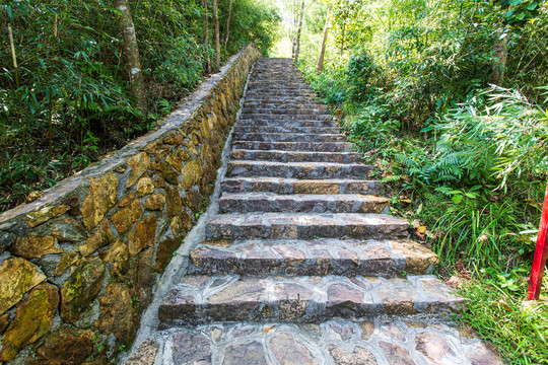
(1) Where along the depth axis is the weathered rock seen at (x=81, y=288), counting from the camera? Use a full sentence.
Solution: Looking through the camera, the weathered rock seen at (x=81, y=288) is about 1.41 m away.
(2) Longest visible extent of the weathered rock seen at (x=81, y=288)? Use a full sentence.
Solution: Taking its longest dimension, the weathered rock seen at (x=81, y=288) measures about 0.37 m.
